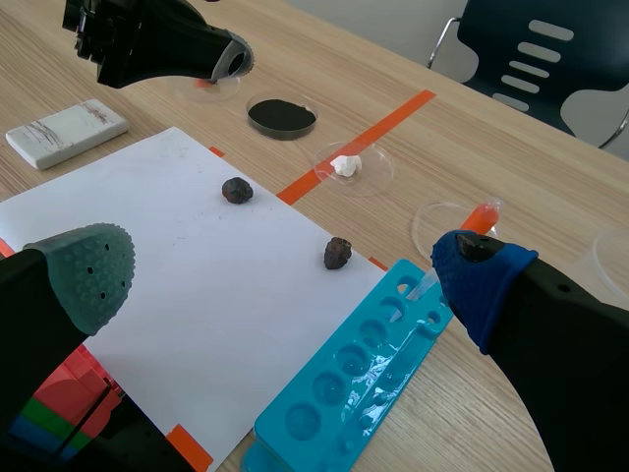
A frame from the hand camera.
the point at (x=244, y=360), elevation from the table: 0.000 m
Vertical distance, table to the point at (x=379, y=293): 0.071 m
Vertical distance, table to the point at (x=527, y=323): 0.214 m
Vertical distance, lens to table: 0.283 m
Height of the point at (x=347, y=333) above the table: 0.070 m
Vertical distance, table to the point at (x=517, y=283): 0.216 m
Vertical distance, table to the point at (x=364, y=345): 0.072 m
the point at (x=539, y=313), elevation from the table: 0.219 m
